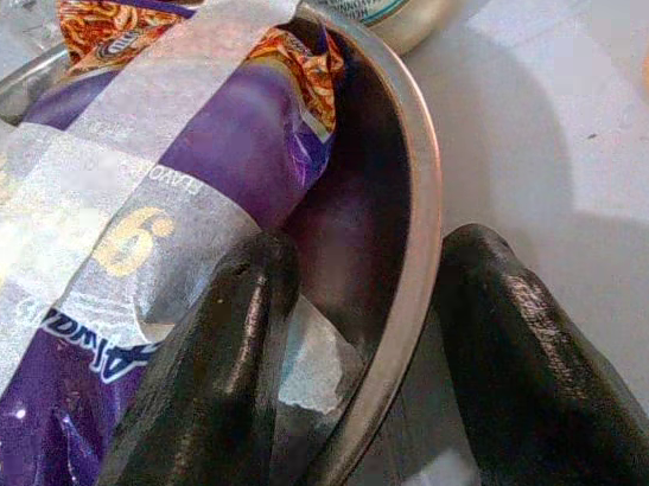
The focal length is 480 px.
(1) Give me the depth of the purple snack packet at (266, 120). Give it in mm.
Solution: 111
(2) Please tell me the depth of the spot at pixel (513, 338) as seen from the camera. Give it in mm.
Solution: 67
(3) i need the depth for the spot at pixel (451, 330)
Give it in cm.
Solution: 8.6
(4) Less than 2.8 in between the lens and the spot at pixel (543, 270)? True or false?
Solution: false
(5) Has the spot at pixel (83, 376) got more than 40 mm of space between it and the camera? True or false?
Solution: true
